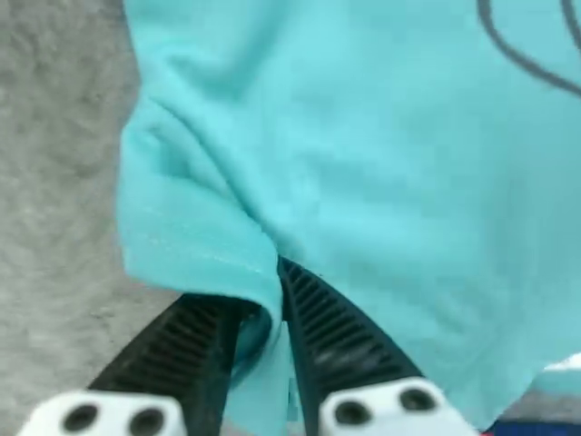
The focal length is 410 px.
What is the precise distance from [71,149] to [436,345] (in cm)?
14.4

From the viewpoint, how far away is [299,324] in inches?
3.94

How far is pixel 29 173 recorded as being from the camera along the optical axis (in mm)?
134

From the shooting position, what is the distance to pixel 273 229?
133mm

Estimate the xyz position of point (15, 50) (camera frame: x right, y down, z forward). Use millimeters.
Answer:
(-76, -47, 117)

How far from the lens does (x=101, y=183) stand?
0.444 ft

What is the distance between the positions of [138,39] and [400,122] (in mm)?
78

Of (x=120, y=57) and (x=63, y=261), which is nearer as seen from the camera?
(x=120, y=57)

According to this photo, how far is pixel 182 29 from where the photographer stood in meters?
0.11

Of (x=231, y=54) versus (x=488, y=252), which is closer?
(x=231, y=54)

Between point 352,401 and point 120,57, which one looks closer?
point 352,401

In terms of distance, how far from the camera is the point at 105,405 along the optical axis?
0.244ft

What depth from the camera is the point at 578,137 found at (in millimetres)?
123

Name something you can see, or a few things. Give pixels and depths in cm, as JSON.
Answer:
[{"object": "teal shirt", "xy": [363, 136], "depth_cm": 12.4}]

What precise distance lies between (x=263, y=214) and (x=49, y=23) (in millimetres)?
81

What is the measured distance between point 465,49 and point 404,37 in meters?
0.02

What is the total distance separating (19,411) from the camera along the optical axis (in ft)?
0.60

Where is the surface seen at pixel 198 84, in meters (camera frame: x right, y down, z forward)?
(-0.025, -0.037, 0.117)
